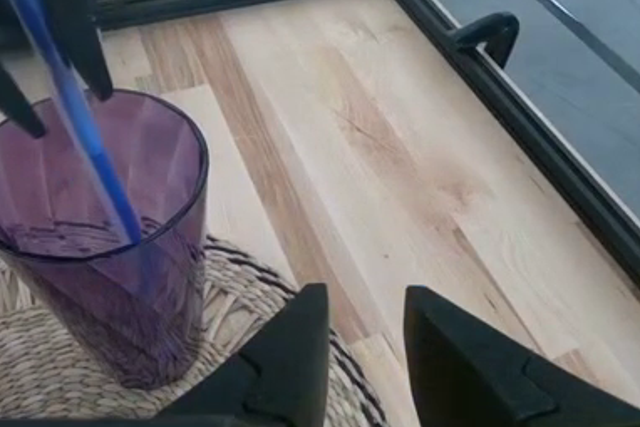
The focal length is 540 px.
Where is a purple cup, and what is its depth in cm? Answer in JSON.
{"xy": [119, 288], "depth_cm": 20.1}
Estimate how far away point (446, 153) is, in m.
0.443
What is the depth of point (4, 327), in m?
0.325
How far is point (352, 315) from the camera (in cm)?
34.9
